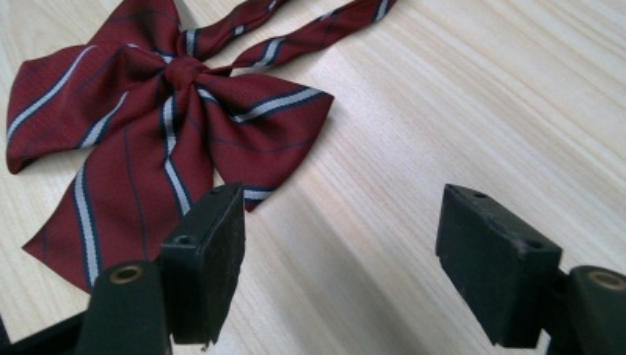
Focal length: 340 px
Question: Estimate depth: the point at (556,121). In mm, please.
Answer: 141 mm from the camera.

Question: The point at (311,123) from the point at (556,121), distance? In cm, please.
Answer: Approximately 10.1 cm.

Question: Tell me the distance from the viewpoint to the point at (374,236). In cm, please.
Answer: Maybe 13.2 cm.

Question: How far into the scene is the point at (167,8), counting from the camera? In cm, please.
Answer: Around 15.7 cm.

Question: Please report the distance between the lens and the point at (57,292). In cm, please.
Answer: Close to 13.6 cm.

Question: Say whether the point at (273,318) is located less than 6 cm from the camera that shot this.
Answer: No.

